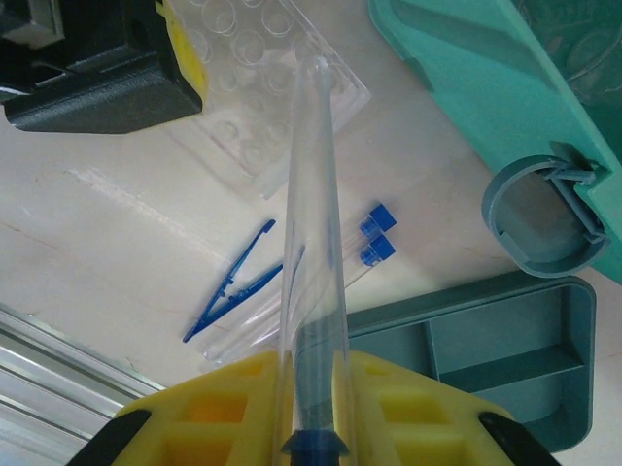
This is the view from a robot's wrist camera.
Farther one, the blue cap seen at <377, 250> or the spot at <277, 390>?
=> blue cap seen at <377, 250>
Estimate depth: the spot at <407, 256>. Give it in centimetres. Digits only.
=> 25.6
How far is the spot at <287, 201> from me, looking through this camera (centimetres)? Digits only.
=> 23.6
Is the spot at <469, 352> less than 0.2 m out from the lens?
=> No.
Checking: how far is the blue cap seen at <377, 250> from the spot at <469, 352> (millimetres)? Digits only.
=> 121
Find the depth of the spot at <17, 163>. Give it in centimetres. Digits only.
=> 21.8
